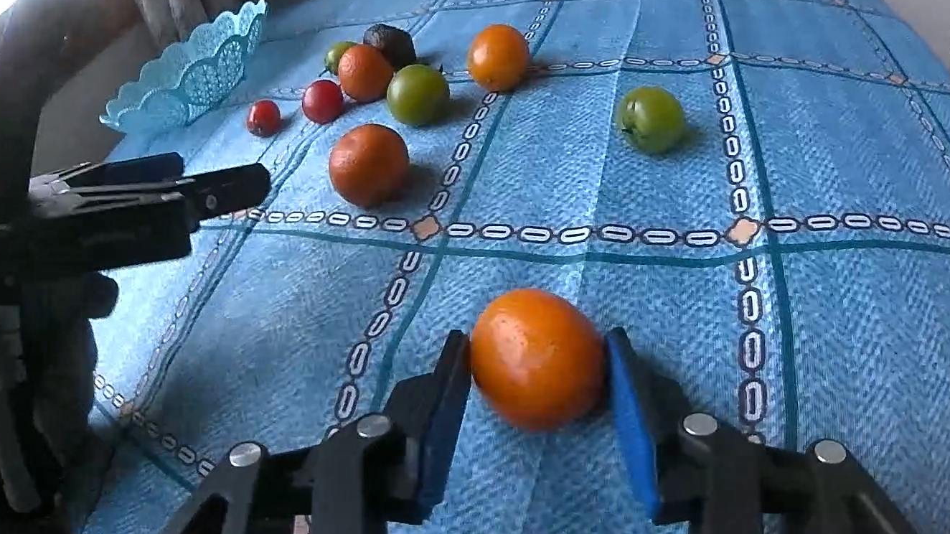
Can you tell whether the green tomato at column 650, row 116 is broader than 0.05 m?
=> no
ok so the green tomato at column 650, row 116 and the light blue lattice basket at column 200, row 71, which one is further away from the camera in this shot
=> the light blue lattice basket
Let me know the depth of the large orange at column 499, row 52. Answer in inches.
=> 9.0 in
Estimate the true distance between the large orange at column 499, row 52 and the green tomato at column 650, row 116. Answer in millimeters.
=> 101 mm
